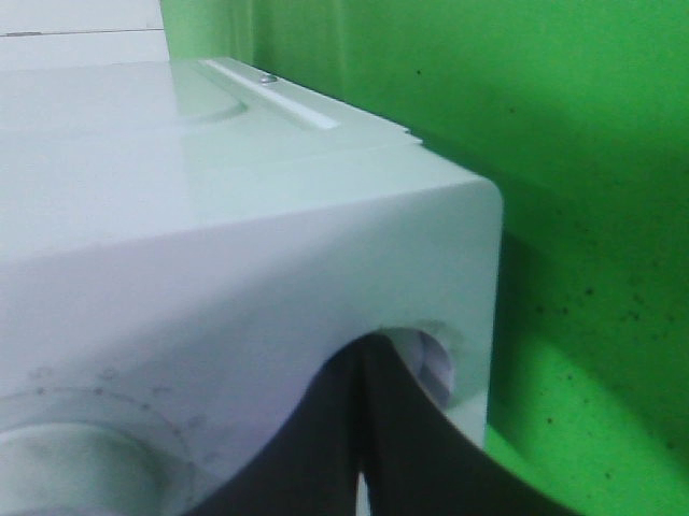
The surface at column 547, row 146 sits 4.6 in from the camera.
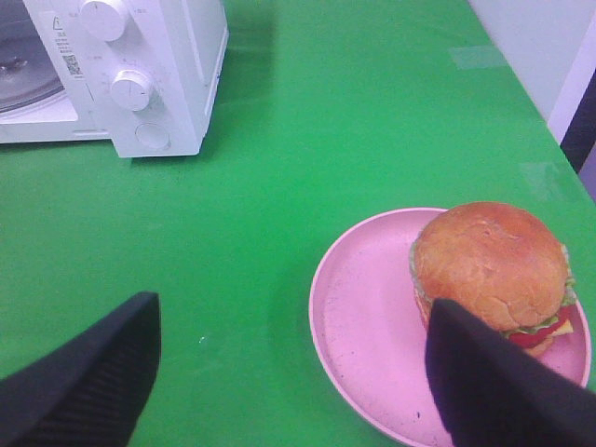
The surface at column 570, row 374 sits 3.1 in from the camera.
